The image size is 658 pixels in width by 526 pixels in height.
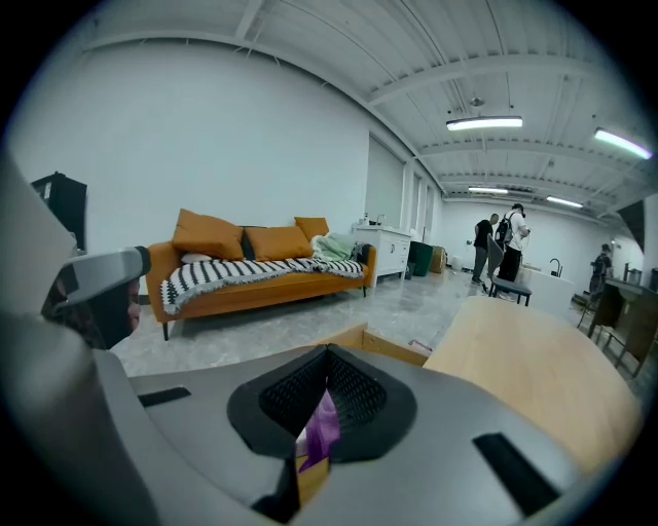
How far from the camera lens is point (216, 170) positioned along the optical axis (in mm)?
1040

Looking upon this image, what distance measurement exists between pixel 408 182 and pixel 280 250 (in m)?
3.468

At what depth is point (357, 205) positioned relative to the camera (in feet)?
7.023

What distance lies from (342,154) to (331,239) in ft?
4.226

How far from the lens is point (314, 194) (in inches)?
66.31

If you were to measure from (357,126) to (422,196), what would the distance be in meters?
2.928

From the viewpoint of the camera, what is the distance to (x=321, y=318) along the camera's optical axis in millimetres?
1135

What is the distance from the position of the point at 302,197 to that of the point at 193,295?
1398 mm

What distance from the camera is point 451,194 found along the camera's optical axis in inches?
172.14

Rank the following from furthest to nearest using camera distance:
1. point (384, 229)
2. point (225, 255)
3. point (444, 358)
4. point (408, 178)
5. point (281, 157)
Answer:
1. point (408, 178)
2. point (384, 229)
3. point (281, 157)
4. point (225, 255)
5. point (444, 358)

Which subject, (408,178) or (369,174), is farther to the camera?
(408,178)

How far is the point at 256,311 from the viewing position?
1.123m

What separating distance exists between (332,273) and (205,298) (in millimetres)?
847

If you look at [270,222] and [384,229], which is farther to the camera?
[384,229]

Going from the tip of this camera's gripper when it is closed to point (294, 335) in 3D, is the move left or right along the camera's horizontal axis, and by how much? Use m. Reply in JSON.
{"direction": "left", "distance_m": 0.207}

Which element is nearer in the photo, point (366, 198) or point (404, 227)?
point (366, 198)

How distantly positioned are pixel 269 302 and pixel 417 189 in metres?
4.600

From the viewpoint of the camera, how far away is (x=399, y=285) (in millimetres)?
2223

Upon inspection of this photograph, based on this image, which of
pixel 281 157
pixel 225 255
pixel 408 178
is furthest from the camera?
pixel 408 178

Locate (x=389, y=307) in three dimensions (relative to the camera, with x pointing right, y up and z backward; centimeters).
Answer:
(58.0, -38.5, -142.4)

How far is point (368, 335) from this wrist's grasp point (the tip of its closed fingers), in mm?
291

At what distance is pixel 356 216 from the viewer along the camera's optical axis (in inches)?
85.30

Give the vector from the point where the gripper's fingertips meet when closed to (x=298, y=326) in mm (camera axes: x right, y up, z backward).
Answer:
(-200, -343, -902)

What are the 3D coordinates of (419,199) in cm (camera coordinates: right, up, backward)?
(252.5, 190.2, -375.8)

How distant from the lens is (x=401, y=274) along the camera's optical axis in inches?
102.35

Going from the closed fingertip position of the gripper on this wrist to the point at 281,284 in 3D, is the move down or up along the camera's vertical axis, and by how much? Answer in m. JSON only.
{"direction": "down", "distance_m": 0.045}

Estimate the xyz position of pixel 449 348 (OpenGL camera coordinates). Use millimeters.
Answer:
(190, -127, -192)
